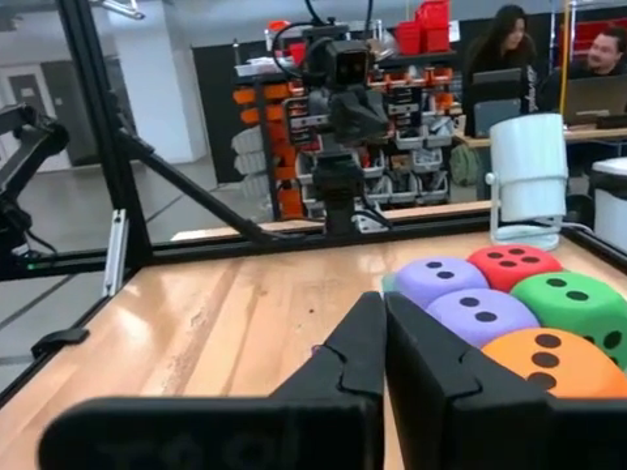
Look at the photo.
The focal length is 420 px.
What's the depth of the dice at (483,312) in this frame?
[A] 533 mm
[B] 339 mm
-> [B]
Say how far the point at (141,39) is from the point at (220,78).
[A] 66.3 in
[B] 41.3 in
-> [A]
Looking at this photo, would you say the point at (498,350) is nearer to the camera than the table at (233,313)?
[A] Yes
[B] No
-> [A]
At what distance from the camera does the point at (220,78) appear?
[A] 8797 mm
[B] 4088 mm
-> [B]
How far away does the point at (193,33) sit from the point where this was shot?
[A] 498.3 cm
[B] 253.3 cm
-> [A]
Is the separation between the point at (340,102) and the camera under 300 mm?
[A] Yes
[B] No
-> [B]
